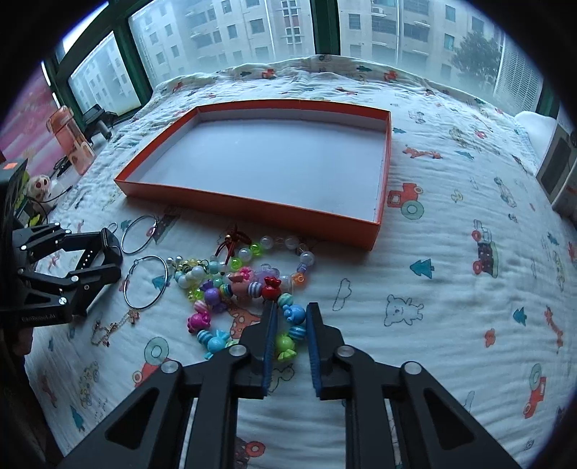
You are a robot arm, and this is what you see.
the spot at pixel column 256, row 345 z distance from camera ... 8 centimetres
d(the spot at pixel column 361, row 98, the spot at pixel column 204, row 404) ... 41 centimetres
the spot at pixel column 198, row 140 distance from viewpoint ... 27 centimetres
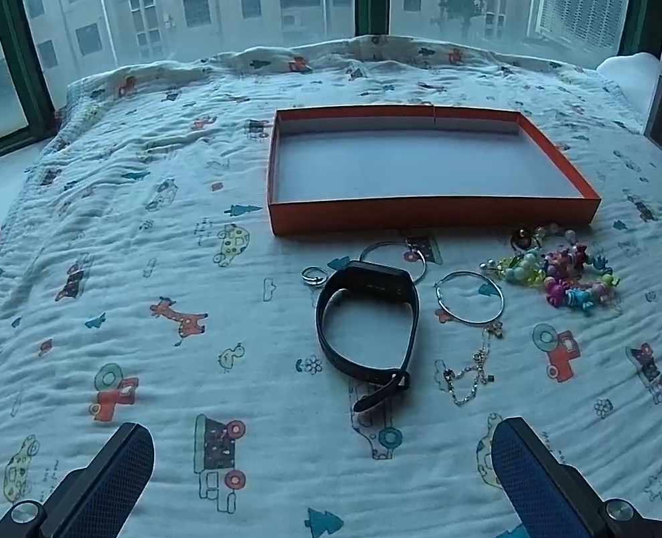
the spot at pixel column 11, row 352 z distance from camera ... 25 centimetres
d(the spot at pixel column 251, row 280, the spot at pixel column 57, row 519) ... 24 centimetres
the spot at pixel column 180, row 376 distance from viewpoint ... 23 centimetres
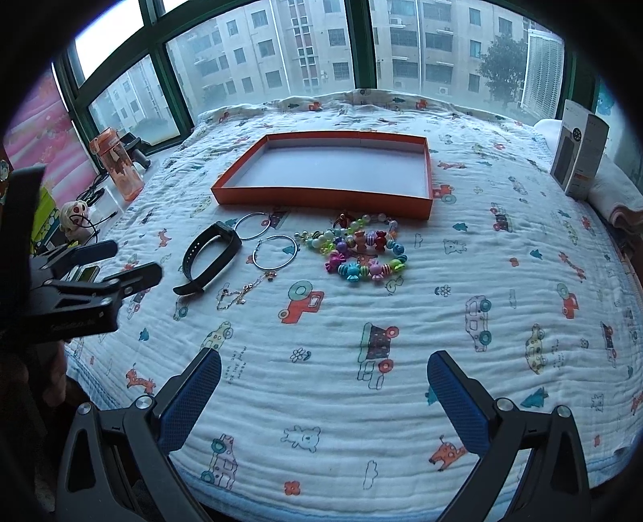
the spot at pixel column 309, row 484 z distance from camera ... 12 centimetres
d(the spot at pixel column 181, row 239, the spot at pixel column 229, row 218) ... 8 centimetres
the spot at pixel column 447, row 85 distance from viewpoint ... 43 centimetres
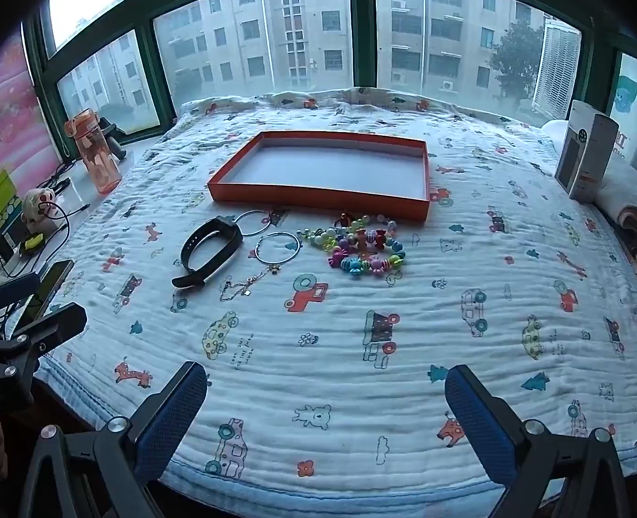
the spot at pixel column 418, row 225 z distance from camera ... 32 centimetres
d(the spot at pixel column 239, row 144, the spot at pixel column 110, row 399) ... 50 centimetres
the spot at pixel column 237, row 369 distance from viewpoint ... 21 centimetres
